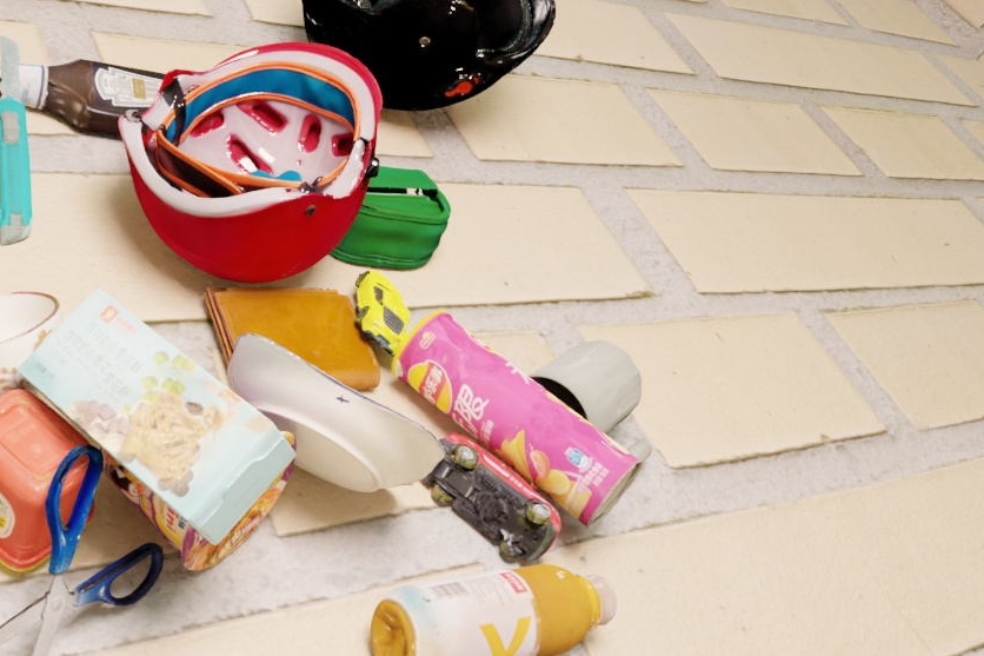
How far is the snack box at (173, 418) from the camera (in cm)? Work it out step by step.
Edge pixels: (56, 326), (258, 500)
Actual span across the line of sight ≈ 16.5 cm
Apparent span = √((258 - 56)² + (500 - 326)²) = 267 px
Focal length ≈ 1080 px
Distance from the camera = focal length · actual span / apparent span = 1080 · 16.5 / 267 = 66.7 cm
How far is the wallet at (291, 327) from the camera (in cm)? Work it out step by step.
Edge pixels: (206, 311), (373, 349)
Actual span across the line of sight ≈ 14.3 cm
Apparent span = √((373 - 206)² + (349 - 311)²) = 171 px
Distance from the camera = focal length · actual span / apparent span = 1080 · 14.3 / 171 = 90.3 cm
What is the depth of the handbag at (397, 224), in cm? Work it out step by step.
Edge pixels: (422, 170), (371, 268)
Actual span across the line of sight ≈ 10.7 cm
Apparent span = √((422 - 371)² + (268 - 170)²) = 110 px
Distance from the camera = focal length · actual span / apparent span = 1080 · 10.7 / 110 = 105.1 cm
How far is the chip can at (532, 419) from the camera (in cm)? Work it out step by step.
Edge pixels: (412, 336), (619, 495)
Actual span across the line of sight ≈ 21.4 cm
Apparent span = √((619 - 412)² + (495 - 336)²) = 261 px
Distance from the camera = focal length · actual span / apparent span = 1080 · 21.4 / 261 = 88.6 cm
